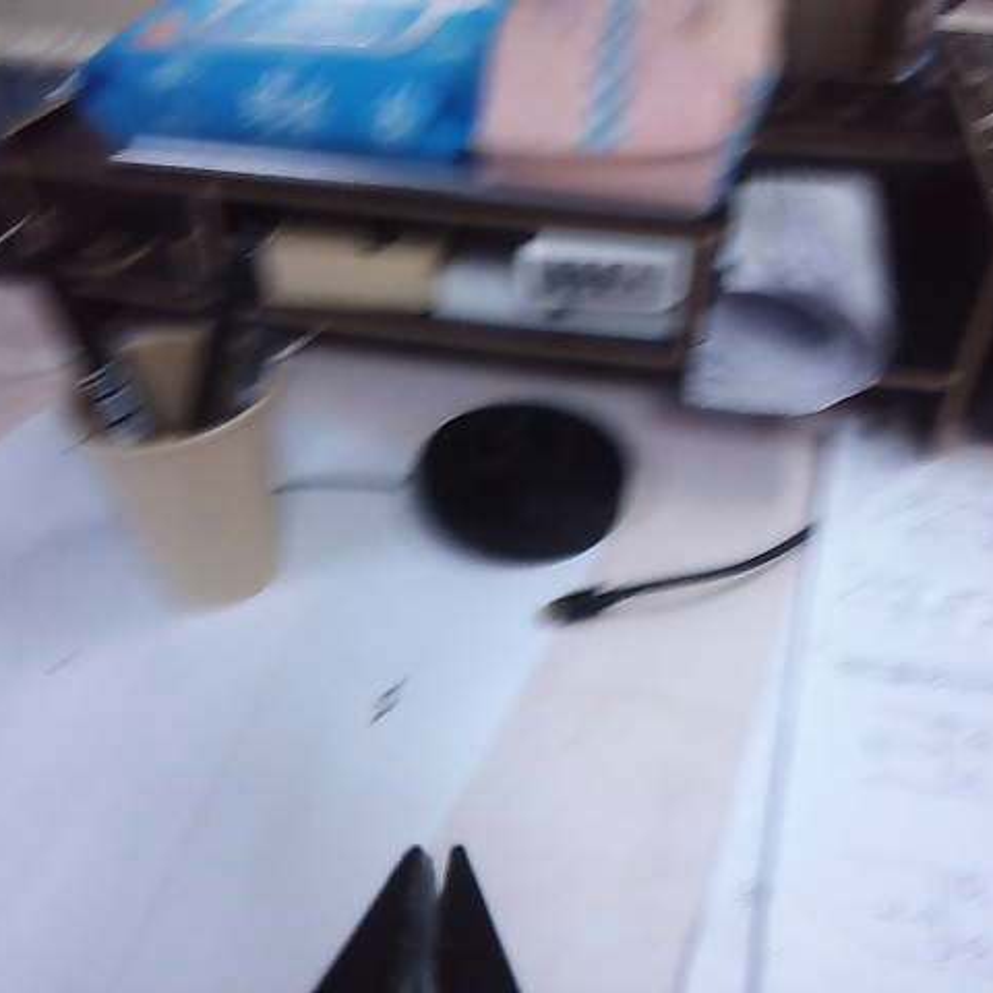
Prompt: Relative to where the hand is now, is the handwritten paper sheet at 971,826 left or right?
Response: right

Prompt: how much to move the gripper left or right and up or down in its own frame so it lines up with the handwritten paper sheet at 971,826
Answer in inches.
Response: right: 6.0 / down: 7.1

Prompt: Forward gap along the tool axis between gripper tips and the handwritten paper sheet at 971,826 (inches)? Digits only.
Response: 6.0

